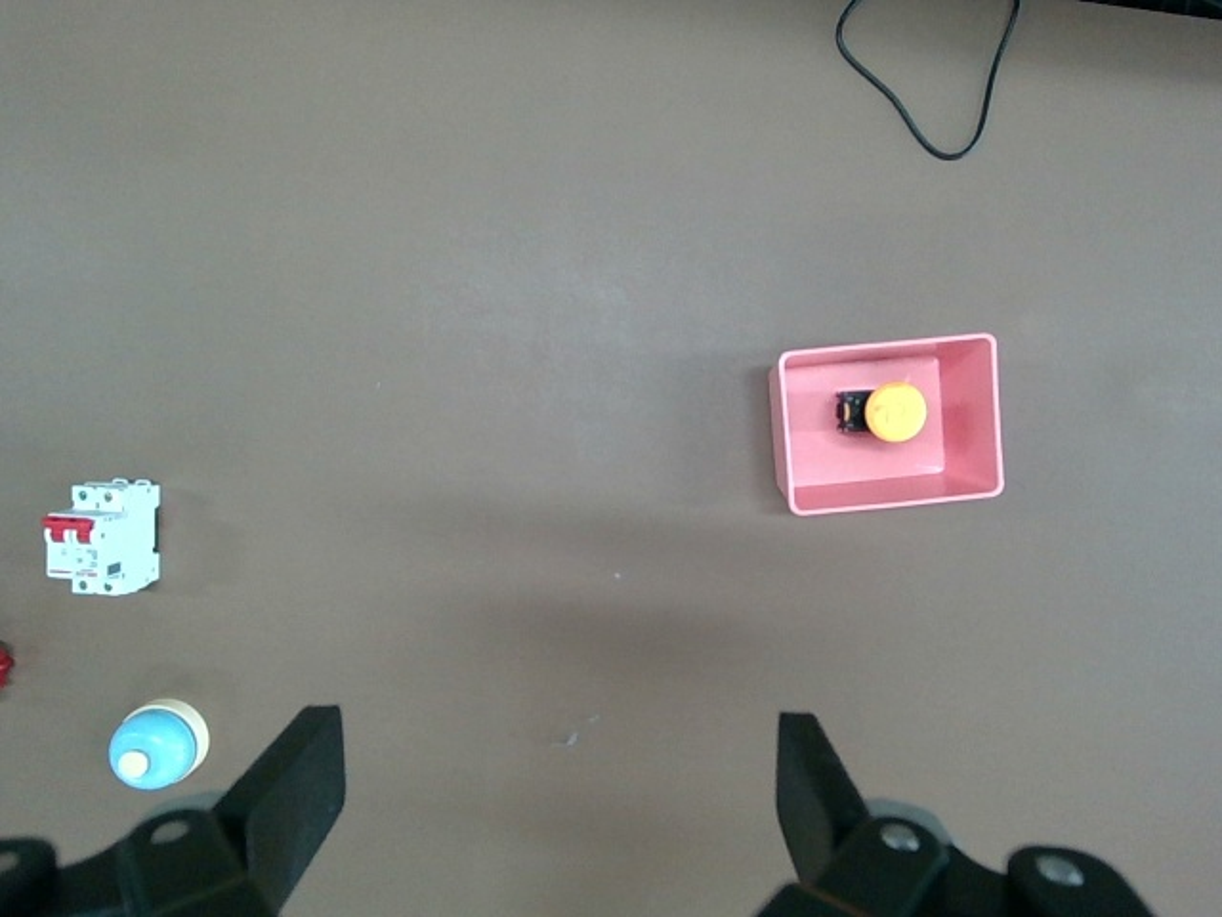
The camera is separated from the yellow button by 0.474 m.
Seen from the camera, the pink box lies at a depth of 0.560 m.
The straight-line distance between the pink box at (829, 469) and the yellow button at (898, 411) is 0.097 m.
